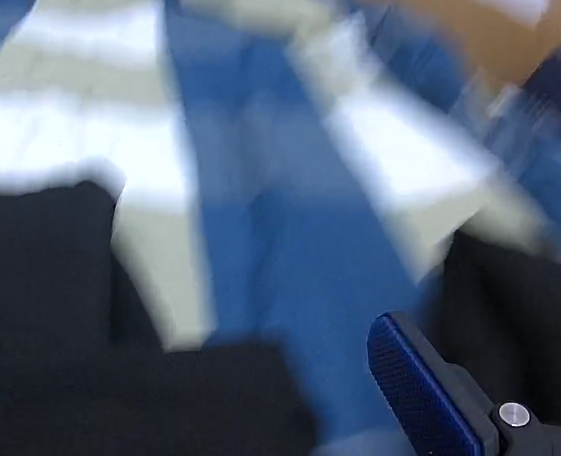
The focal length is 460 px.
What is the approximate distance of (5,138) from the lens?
0.279m

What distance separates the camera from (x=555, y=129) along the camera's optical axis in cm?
42.8

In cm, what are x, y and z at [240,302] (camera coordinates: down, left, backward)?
(3.6, 1.9, -22.0)

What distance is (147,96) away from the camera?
0.385 m

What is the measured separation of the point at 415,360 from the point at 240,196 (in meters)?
0.213

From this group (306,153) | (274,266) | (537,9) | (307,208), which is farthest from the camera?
(537,9)

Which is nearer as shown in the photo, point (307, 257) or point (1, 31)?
point (307, 257)

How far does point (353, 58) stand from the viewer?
0.518m

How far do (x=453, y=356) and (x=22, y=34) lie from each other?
515 millimetres

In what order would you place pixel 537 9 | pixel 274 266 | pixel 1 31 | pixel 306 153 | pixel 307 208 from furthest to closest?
pixel 537 9 > pixel 1 31 > pixel 306 153 > pixel 307 208 > pixel 274 266

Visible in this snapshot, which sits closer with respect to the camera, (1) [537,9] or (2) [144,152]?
(2) [144,152]

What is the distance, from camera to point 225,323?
0.681 feet

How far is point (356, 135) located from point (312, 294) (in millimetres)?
199

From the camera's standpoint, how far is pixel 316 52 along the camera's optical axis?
49.8cm

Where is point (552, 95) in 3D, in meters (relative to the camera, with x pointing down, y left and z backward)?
(-0.222, -0.523, -0.732)

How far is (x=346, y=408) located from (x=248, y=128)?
24.4 centimetres

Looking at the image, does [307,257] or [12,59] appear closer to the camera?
[307,257]

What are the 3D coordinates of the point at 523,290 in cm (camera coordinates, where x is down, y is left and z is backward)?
(2.8, -10.4, -17.5)

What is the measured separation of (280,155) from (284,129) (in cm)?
4.5

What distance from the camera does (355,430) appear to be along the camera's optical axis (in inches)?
7.00

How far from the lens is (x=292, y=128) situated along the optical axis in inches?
14.67

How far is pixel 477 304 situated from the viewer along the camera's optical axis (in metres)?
0.197

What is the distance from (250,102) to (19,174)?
0.699ft
